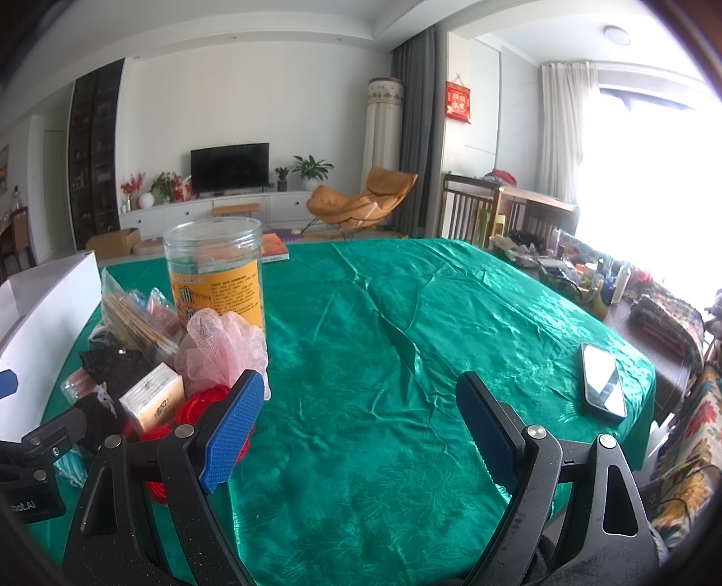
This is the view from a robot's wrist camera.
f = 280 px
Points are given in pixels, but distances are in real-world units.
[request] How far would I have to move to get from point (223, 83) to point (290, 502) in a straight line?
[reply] 3.96 metres
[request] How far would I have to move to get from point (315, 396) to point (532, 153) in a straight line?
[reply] 3.72 metres
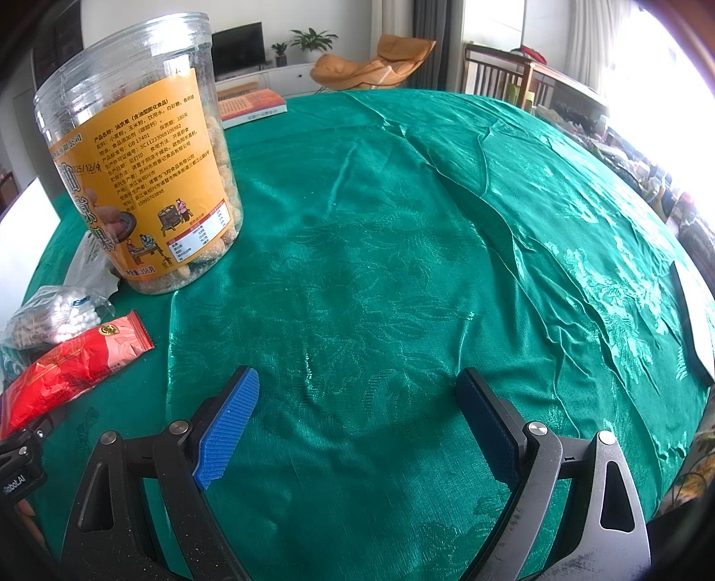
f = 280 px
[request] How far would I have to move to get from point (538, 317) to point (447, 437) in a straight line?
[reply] 0.09 metres
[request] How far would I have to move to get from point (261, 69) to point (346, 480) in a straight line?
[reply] 3.36 metres
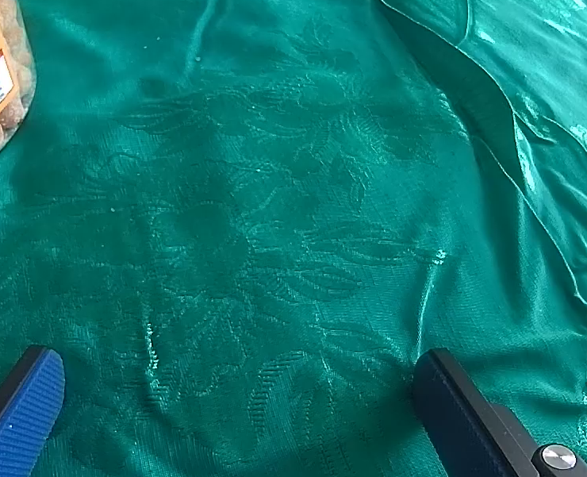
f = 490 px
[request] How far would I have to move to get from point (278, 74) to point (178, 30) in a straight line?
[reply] 0.05 metres
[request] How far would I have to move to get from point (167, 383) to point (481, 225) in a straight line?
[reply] 0.10 metres
